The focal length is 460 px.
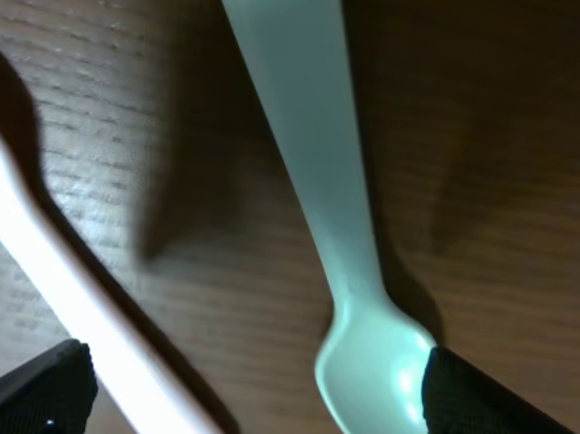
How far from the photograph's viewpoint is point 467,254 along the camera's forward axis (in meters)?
0.119

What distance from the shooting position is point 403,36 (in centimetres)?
9.3

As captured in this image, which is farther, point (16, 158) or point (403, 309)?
point (403, 309)

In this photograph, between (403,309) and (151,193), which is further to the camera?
(403,309)

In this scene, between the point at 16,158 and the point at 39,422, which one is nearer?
the point at 39,422

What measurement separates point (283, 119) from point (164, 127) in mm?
26

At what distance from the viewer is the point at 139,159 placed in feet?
0.326

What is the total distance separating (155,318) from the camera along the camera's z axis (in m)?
0.119

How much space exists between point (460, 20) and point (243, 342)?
0.308ft

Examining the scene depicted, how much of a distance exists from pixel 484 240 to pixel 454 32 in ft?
0.168

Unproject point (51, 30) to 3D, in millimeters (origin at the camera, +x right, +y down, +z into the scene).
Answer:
(-48, -37, 86)

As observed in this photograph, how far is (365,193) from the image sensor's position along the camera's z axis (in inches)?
4.07

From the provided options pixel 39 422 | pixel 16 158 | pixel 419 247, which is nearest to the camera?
pixel 39 422

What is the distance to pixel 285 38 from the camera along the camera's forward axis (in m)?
0.086

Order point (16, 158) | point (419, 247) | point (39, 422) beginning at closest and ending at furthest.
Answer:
1. point (39, 422)
2. point (16, 158)
3. point (419, 247)

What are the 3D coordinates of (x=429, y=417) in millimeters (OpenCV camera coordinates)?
(28, 41, 95)

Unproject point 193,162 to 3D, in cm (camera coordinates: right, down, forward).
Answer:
(-2.2, -1.2, 10.1)

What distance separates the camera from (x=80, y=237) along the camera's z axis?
0.350 feet

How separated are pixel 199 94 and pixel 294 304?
6.0 centimetres

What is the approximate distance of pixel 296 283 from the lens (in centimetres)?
11.8

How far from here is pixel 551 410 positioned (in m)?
0.149

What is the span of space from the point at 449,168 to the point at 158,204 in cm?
6.8

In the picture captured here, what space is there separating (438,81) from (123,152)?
70 mm
